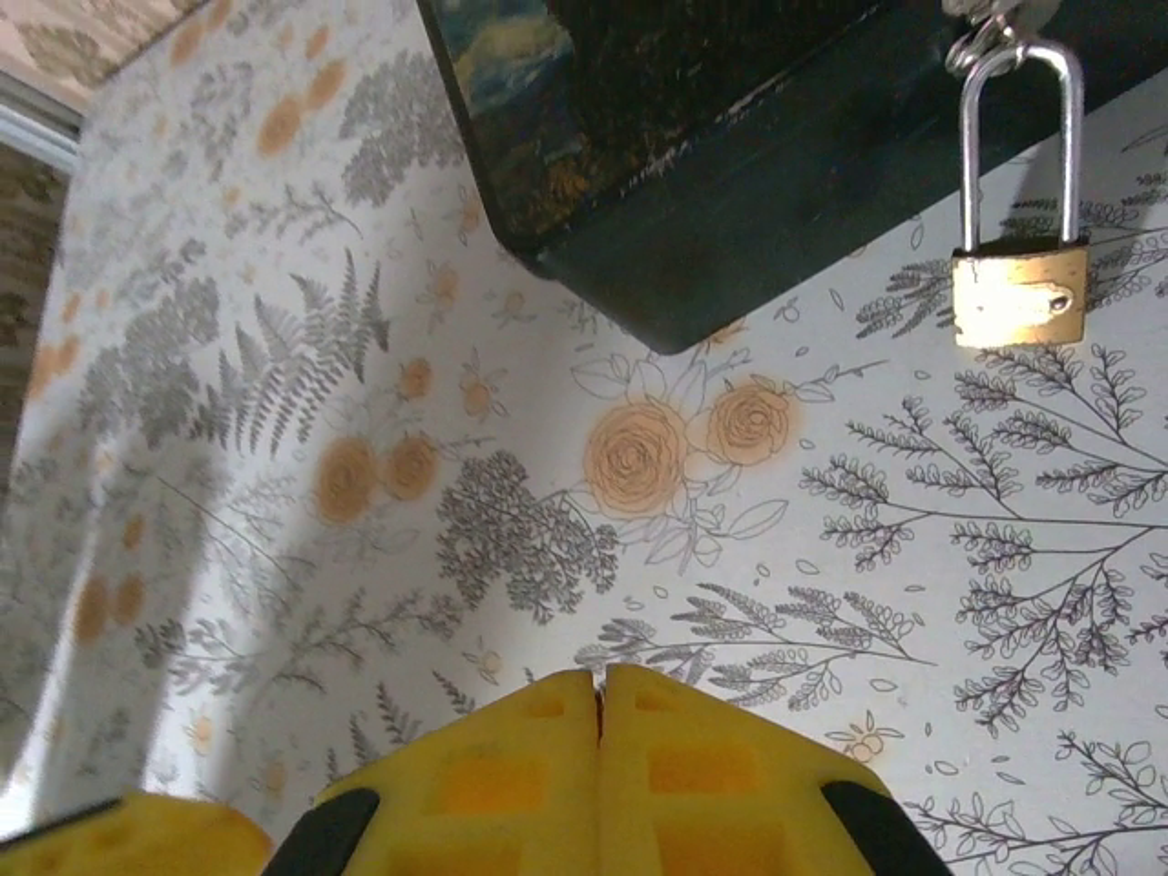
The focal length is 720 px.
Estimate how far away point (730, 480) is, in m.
0.23
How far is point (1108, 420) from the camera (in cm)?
17.8
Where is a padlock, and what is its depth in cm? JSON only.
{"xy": [1019, 291], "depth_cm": 17.7}
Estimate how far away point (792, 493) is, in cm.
21.6
